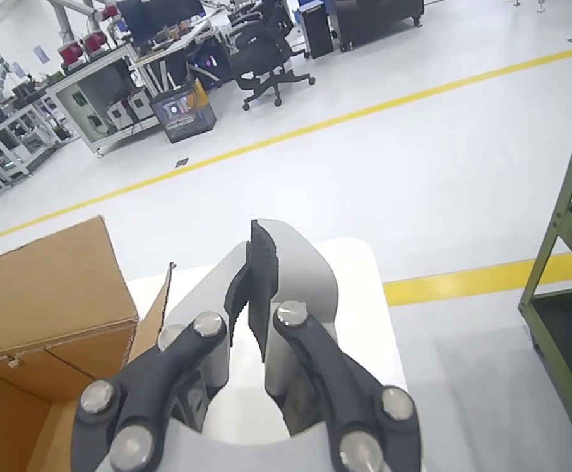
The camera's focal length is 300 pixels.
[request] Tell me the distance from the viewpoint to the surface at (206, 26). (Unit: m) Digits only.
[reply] 3.1
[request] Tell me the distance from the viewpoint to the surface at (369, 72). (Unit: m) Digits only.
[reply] 2.6
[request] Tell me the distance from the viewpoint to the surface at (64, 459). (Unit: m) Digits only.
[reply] 0.4
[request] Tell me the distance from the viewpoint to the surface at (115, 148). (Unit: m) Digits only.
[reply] 3.4
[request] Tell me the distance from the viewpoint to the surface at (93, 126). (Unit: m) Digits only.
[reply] 3.3
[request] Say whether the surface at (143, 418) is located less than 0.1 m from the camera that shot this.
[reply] Yes.
